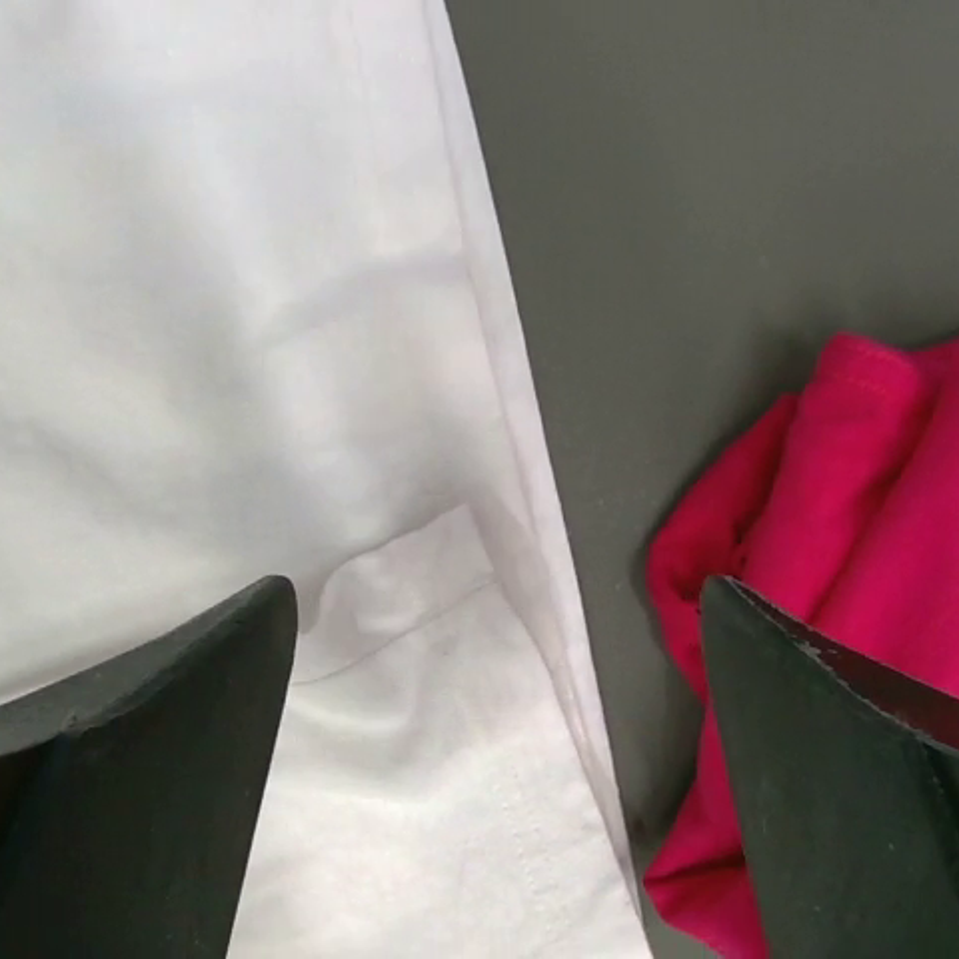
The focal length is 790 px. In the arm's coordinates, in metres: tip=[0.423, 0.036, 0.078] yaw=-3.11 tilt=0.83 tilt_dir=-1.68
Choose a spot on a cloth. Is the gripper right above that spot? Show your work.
Cloth: pixel (942, 508)
Where the gripper would land: (463, 547)
Error right in the picture ≈ 0.109 m
Error up in the picture ≈ 0.015 m
Picture right, in the arm's axes = (cos(yaw), sin(yaw)) = (cos(-3.11), sin(-3.11)) = (-1.000, -0.032)
Picture up, in the arm's axes = (-sin(yaw), cos(yaw)) = (0.032, -1.000)
Move = error right · picture right + error up · picture up = 0.109 · (-1.000, -0.032) + 0.015 · (0.032, -1.000) = (-0.109, -0.018) m
Target = tip + move = (0.423, 0.036) + (-0.109, -0.018) = (0.314, 0.018) m
Length of the move = √((-0.109)² + (-0.018)²) = 0.110 m
Lined up (within 0.02 m)? 0.110 ≥ 0.02, so no
